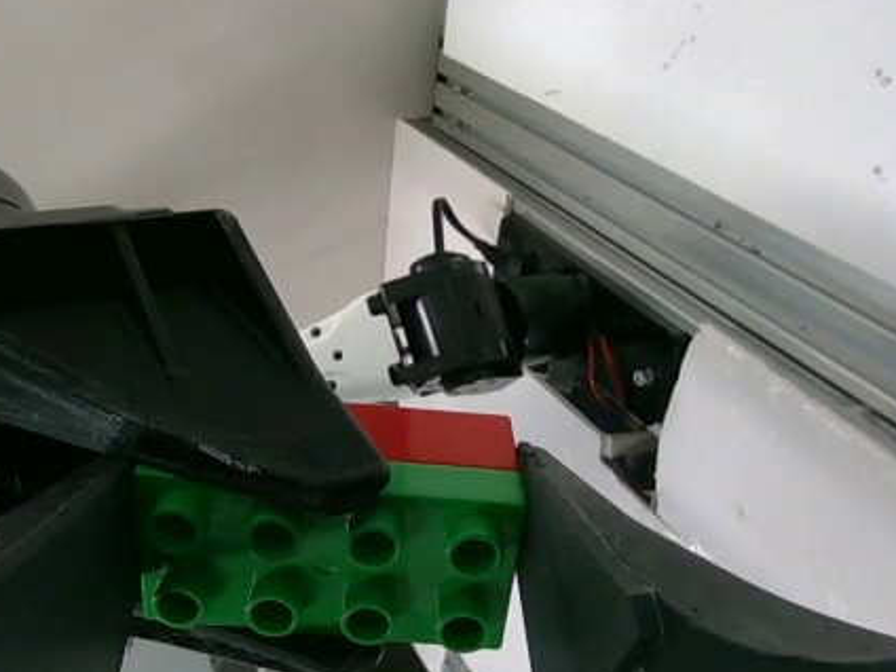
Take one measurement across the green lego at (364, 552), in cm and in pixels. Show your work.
Actual size: about 6.0 cm
Endpoints: (142, 538), (514, 562)
Size in pixels = sqrt((514 - 142)^2 + (562 - 538)^2) = 373 px
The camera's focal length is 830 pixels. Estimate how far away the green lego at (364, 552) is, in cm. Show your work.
Distance = focal length * actual size / size in pixels = 830 * 6.0 / 373 = 13.4 cm
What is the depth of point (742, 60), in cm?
42.9
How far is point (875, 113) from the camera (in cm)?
36.9
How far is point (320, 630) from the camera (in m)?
0.142
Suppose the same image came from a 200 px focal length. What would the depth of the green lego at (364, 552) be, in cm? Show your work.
Distance = focal length * actual size / size in pixels = 200 * 6.0 / 373 = 3.2 cm
